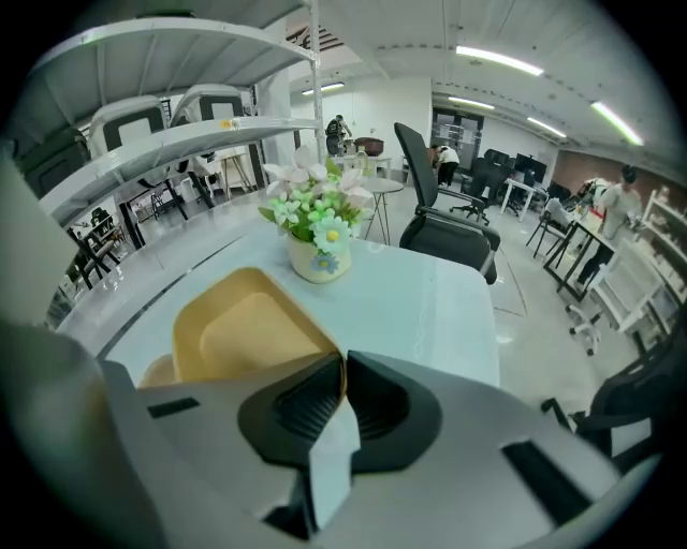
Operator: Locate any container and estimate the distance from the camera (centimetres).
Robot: (242, 334), 14.3 cm
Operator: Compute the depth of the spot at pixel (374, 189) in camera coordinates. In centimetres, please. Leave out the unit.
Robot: 73.2
